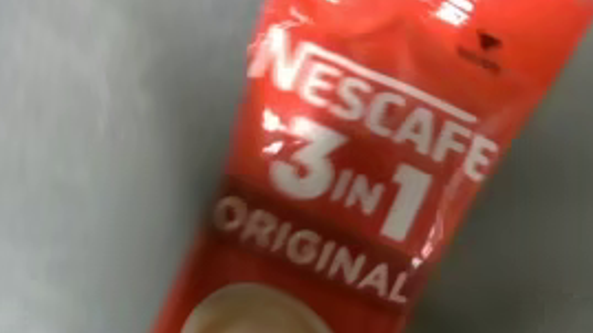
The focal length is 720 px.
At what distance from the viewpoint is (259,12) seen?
0.089 metres

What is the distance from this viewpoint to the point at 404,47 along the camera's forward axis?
84 millimetres

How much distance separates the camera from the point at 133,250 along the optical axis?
9.2cm

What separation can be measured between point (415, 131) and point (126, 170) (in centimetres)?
3.6

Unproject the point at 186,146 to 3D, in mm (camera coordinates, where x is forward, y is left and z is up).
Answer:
(91, 13, 2)

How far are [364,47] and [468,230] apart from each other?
0.028 metres

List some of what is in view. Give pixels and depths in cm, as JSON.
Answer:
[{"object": "sachet", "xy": [325, 276], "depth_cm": 8.6}]

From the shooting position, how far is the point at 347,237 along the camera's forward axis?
8.5 centimetres

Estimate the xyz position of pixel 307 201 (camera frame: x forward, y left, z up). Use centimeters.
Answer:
(8.5, -0.1, -0.4)

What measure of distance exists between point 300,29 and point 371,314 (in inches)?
1.37

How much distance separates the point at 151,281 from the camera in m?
0.093

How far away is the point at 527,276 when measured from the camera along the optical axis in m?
0.095

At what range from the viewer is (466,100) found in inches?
3.32

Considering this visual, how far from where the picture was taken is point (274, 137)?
0.085 meters
